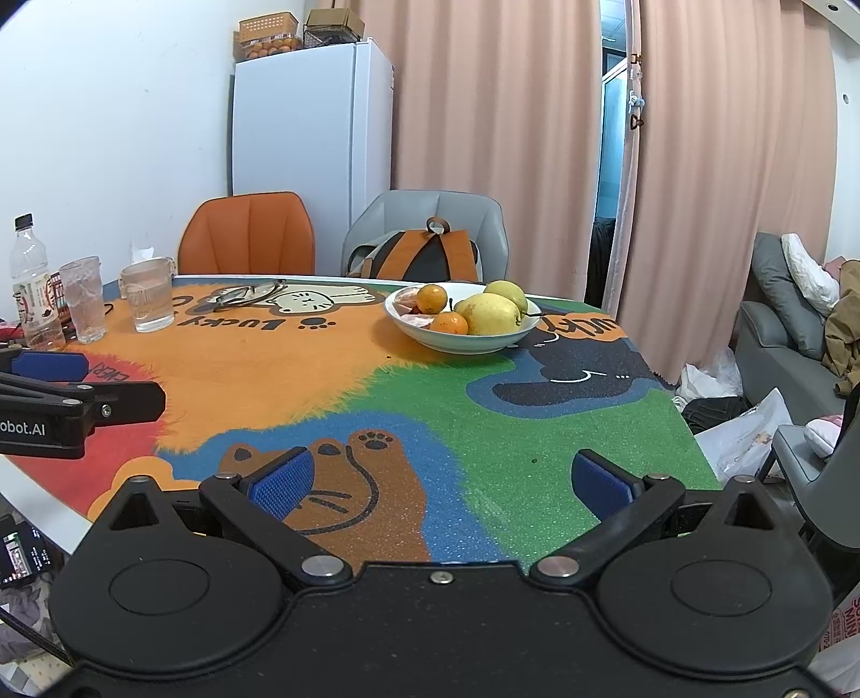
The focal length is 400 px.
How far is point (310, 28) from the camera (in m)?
1.023
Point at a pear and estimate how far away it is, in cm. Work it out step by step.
Position in the image: (506, 289)
Edges: (490, 283), (527, 303)
Span in the image = sqrt((527 - 490)**2 + (303 - 283)**2) = 42 px
True span ~ 5.7 cm
Depth = focal length * true span / span in the image = 400 * 5.7 / 42 = 54.3 cm
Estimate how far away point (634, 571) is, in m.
0.048
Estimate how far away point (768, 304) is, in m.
1.558
